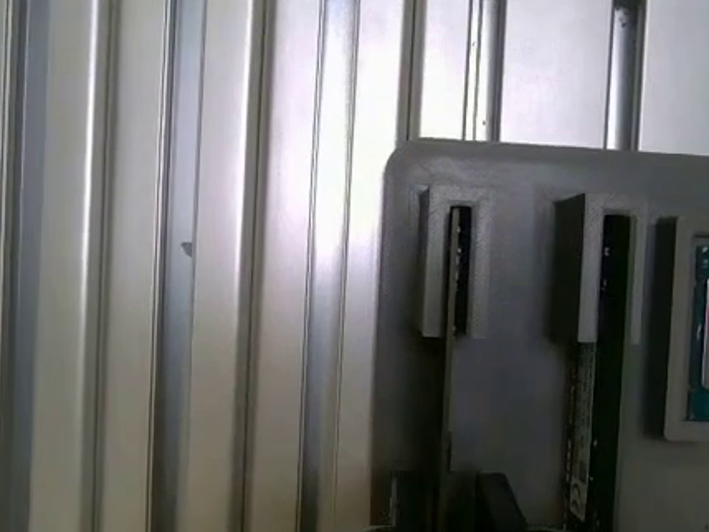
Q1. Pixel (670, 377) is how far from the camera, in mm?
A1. 158 millimeters

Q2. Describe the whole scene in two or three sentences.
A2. A dark grey plate with raised slotted holders sits on a silvery, grooved metal surface. Thin, dark board-like parts stand in two of the slots, and another holder is partly visible at the right edge. Light reflects brightly off the metal near the top.

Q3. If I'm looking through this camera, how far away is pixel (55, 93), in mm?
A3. 175 millimeters

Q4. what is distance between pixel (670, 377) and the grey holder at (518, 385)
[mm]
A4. 38 millimeters

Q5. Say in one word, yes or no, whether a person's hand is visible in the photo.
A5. No

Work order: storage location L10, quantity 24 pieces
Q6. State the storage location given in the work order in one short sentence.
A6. The storage location is L10.

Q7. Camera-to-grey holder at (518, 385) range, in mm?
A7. 168 millimeters

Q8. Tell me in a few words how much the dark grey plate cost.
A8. Can't tell from the photo.

